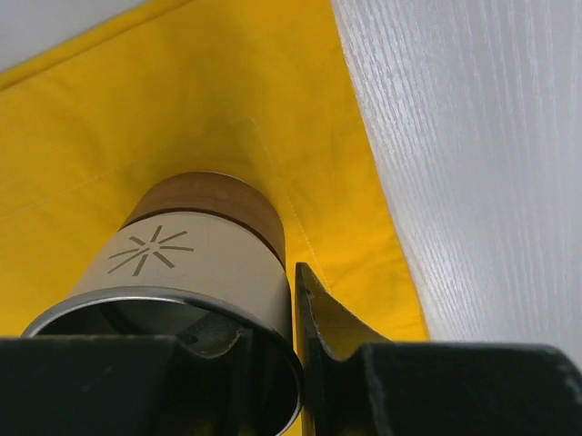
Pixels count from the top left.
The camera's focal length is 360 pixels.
> Who's closer to the camera, the spot at [285, 177] or the spot at [359, 286]?
a. the spot at [285, 177]
b. the spot at [359, 286]
a
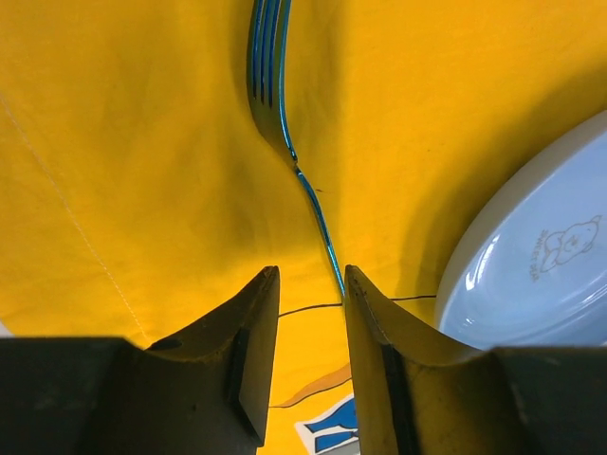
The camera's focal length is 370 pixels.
> Who's closer to the camera, the spot at [245, 265] or the spot at [127, 120]?
a. the spot at [127, 120]
b. the spot at [245, 265]
a
